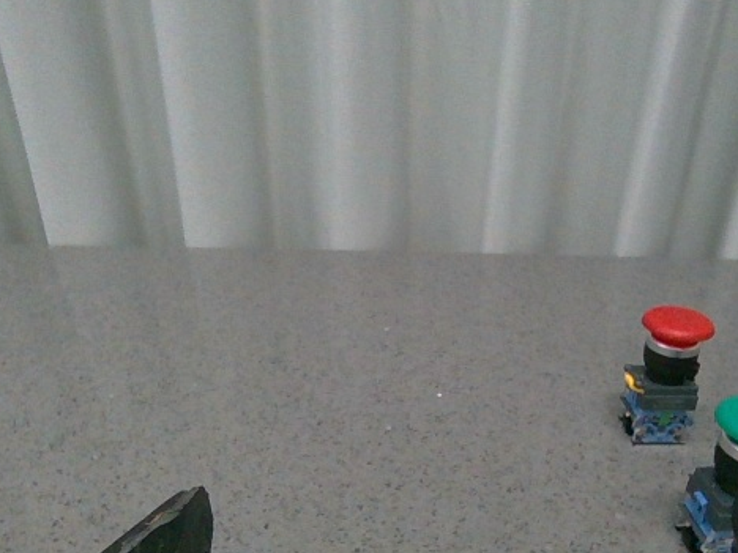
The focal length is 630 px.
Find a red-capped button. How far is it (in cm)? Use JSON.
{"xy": [675, 325], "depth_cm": 33.9}
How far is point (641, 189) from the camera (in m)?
0.635
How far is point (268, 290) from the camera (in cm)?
57.3
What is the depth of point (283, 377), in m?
0.437
